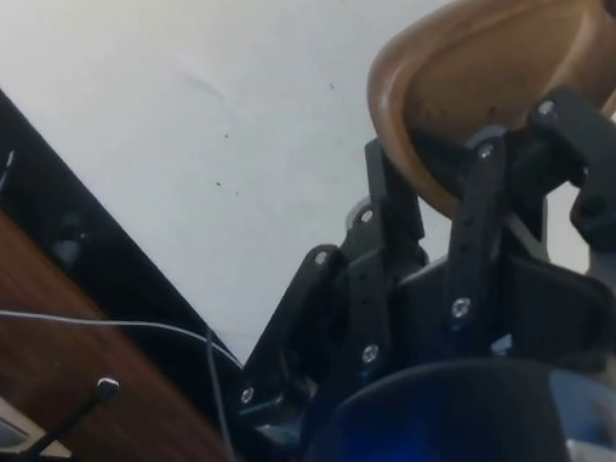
**I'd like to know which is nearer the camera: point (260, 263) or point (211, 450).
[A] point (260, 263)
[B] point (211, 450)**
A

**Give the depth of point (158, 279) relative to the camera.
[A] 220 mm
[B] 857 mm
[C] 434 mm
[D] 111 mm**
B

**Tell me the distance from the viewpoint to point (40, 358).
[A] 751 mm
[B] 1152 mm
[C] 489 mm
[D] 1768 mm**
B

